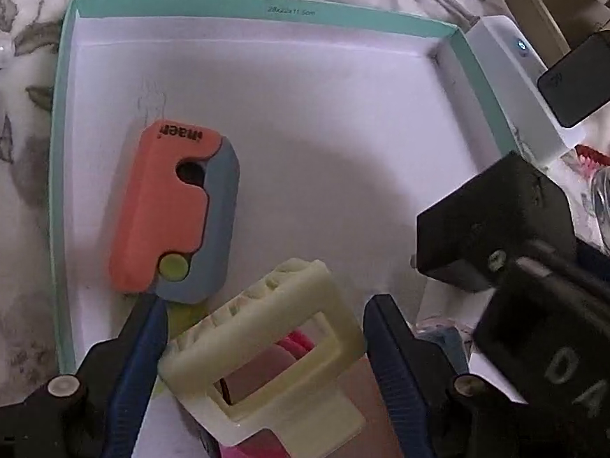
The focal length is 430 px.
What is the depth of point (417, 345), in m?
0.091
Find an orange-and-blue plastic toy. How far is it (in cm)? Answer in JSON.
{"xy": [173, 203], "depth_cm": 15.2}
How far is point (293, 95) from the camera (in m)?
0.213
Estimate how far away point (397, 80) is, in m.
0.241
